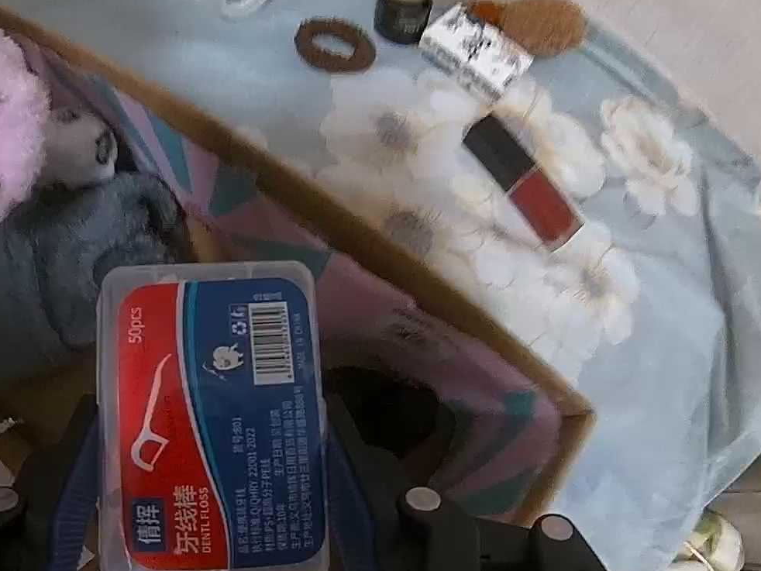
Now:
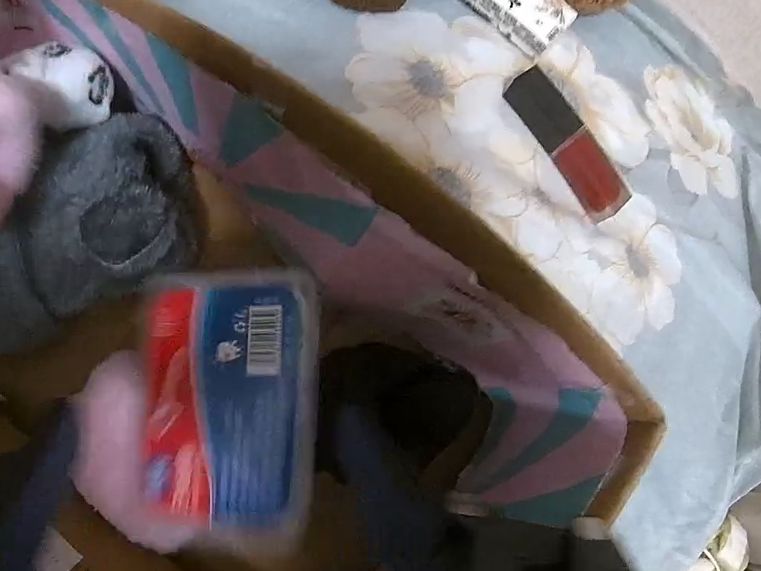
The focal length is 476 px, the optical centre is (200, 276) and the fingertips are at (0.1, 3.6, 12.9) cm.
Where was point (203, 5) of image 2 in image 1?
[193, 72]
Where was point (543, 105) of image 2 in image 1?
[498, 149]
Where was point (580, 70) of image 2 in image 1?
[537, 111]
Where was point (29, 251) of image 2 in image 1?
[47, 289]
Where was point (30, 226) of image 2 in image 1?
[47, 268]
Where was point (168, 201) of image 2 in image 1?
[166, 249]
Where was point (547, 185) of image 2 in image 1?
[503, 221]
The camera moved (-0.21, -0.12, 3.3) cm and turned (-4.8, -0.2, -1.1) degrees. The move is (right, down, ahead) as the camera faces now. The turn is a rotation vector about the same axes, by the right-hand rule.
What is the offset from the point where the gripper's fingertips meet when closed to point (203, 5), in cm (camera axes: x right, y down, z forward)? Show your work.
In image 1: (193, 72)
Lens distortion: too large to triangulate
Estimated depth ≈ 23.2 cm
Right of the camera ≈ 0.2 cm
Down from the camera ≈ -14.9 cm
From the fingertips = (right, down, depth) − fingertips = (0.2, -14.9, 23.2) − (0.1, 3.6, 12.9) = (0.1, -18.5, 10.3) cm
Between the fingers? no
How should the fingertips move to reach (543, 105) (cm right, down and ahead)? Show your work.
In image 1: (498, 149)
Lens distortion: too large to triangulate
Estimated depth ≈ 17.5 cm
Right of the camera ≈ 16.6 cm
Down from the camera ≈ -8.3 cm
From the fingertips = (right, down, depth) − fingertips = (16.6, -8.3, 17.5) − (0.1, 3.6, 12.9) = (16.5, -11.9, 4.6) cm
Between the fingers? no
